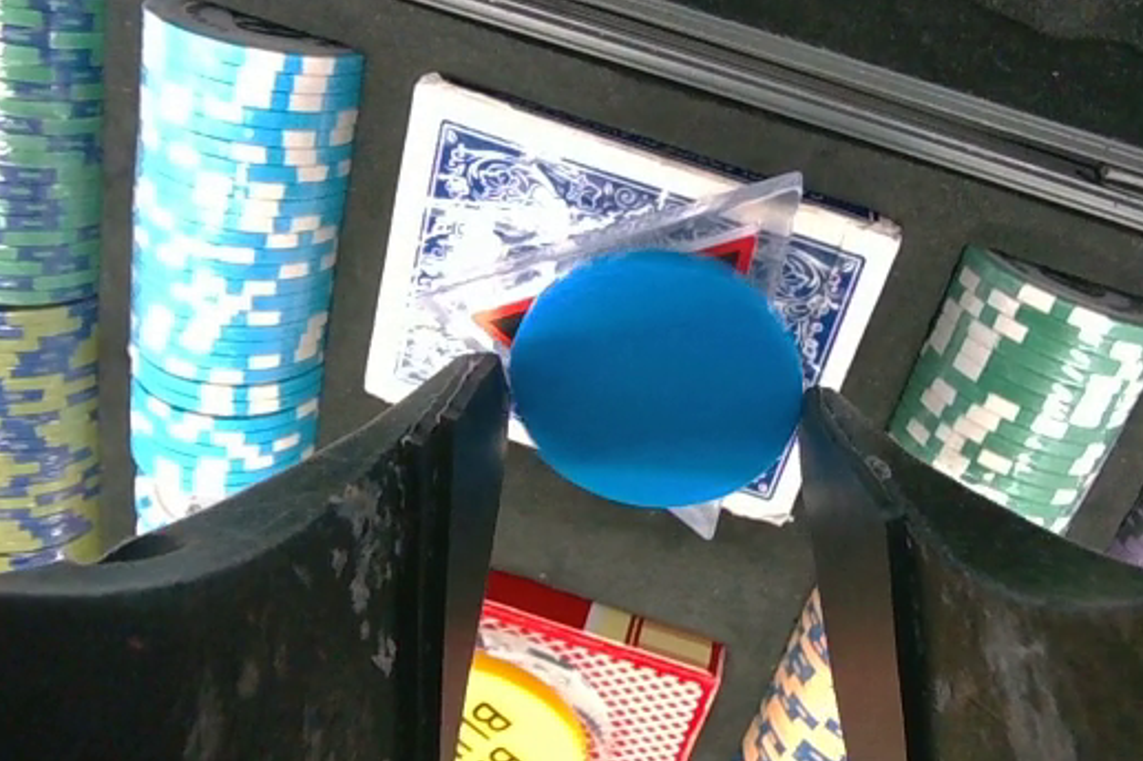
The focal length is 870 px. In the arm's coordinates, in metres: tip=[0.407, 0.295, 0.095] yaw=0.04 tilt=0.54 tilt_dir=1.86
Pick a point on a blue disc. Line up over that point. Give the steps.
Blue disc: at (657, 370)
Going straight down, the gripper lands at: (651, 407)
Offset right in the image: about 0.002 m
Offset up in the image: about 0.009 m
Image right, in the arm's axes = (cos(yaw), sin(yaw)) = (cos(0.04), sin(0.04)) = (0.999, 0.040)
Image up, in the arm's axes = (-sin(yaw), cos(yaw)) = (-0.040, 0.999)
Move = offset right * image right + offset up * image up = 0.002 * (0.999, 0.040) + 0.009 * (-0.040, 0.999) = (0.002, 0.009) m
New position = tip + move = (0.407, 0.295) + (0.002, 0.009) = (0.409, 0.304) m
Distance to move = sqrt(0.002^2 + 0.009^2) = 0.009 m
Lined up before moving (within 0.02 m)? 0.009 < 0.02, so yes
